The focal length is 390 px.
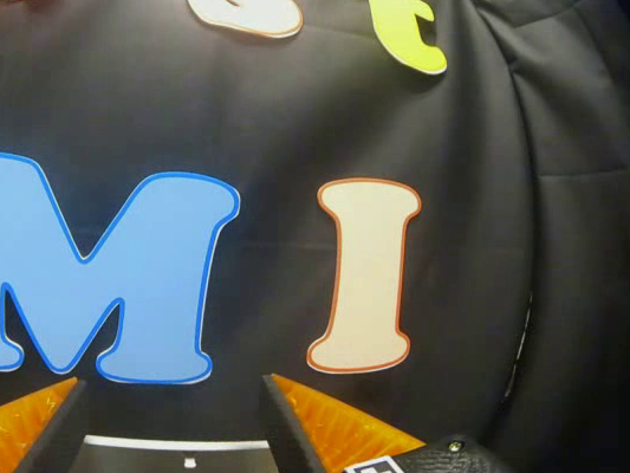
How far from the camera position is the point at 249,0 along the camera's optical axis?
483 millimetres

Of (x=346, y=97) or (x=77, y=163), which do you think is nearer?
(x=77, y=163)

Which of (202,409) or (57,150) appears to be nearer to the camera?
(57,150)

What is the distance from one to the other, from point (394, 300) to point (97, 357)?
1.297 ft

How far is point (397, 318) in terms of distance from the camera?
530 millimetres

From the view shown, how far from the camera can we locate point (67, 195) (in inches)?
13.56

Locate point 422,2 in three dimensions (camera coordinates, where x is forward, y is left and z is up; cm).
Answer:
(65.2, -29.5, 54.4)

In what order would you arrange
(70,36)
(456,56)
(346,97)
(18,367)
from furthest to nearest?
(456,56) → (346,97) → (70,36) → (18,367)

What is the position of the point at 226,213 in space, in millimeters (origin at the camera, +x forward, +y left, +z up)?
(426, 102, 30)

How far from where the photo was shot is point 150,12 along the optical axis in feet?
1.344

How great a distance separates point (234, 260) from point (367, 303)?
0.645 feet

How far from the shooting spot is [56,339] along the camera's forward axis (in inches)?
12.80

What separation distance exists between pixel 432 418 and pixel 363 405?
0.543 feet

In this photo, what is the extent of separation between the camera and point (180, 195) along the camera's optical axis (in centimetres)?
40.2

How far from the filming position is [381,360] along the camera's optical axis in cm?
51.6

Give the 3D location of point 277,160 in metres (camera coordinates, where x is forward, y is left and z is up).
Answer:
(0.465, 0.045, 0.108)

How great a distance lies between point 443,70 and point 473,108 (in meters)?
0.095

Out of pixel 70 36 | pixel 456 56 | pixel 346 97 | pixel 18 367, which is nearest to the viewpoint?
pixel 18 367

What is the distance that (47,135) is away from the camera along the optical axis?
1.106 ft

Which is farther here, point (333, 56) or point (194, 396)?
point (333, 56)

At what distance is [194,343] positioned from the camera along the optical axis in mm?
400

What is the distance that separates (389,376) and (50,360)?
1.510 ft

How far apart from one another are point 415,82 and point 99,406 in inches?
28.35
